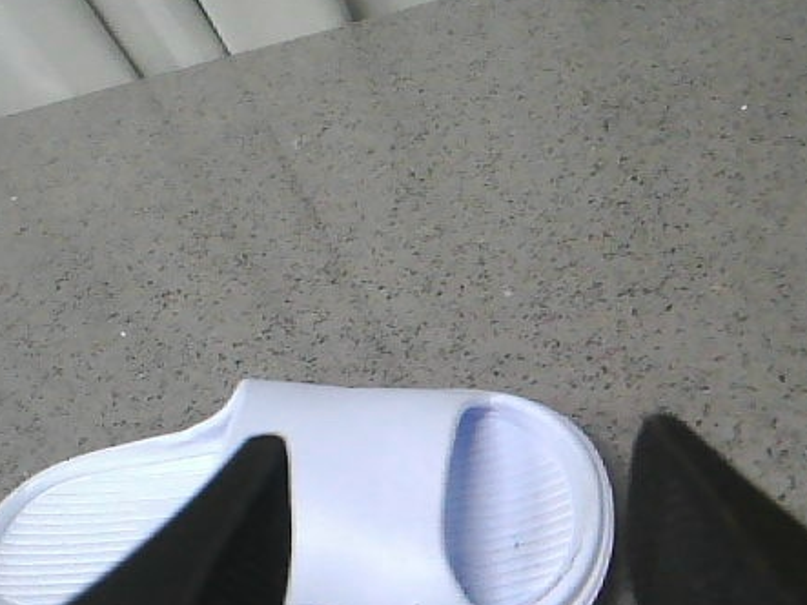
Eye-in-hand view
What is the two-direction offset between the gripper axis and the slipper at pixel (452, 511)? Left: 0.002 m, then down: 0.106 m.
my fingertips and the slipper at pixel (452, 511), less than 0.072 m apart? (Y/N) N.
